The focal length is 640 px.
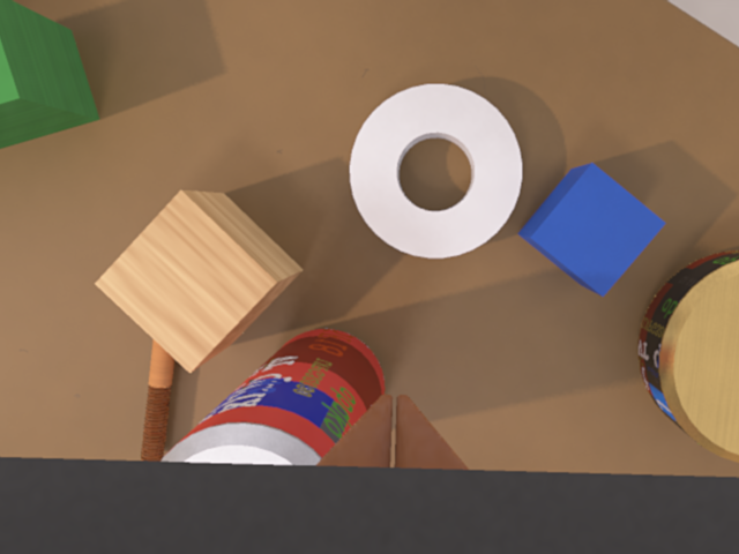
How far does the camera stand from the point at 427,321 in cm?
28.4

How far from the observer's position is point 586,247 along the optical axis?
0.783 feet

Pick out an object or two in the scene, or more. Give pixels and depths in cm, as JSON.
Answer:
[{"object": "cube", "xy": [199, 276], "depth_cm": 24.2}, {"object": "bolt", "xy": [157, 404], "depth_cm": 28.8}, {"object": "can", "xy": [290, 404], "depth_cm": 17.9}]

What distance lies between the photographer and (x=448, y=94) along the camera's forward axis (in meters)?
0.254

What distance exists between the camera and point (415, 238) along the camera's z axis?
26.2 cm

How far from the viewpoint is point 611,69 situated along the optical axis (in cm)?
26.5

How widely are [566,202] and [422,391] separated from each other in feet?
0.353

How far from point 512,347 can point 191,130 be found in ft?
0.562

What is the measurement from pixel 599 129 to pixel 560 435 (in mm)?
137

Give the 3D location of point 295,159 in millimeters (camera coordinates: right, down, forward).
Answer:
(-32, -51, 282)

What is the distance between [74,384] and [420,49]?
0.218 m

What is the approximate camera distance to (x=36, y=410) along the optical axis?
30.6 cm

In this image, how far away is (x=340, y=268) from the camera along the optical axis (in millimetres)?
285

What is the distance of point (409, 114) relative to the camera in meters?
0.257

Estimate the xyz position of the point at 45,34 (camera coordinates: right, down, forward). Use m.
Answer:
(-0.129, -0.097, 0.263)
